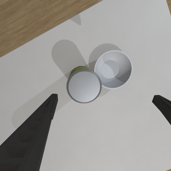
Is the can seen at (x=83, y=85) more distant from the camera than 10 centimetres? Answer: Yep
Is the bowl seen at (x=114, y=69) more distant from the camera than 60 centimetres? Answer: Nope
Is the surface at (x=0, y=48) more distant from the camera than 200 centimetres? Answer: Nope
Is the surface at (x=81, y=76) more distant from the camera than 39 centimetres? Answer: Nope
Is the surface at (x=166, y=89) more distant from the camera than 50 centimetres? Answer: Nope
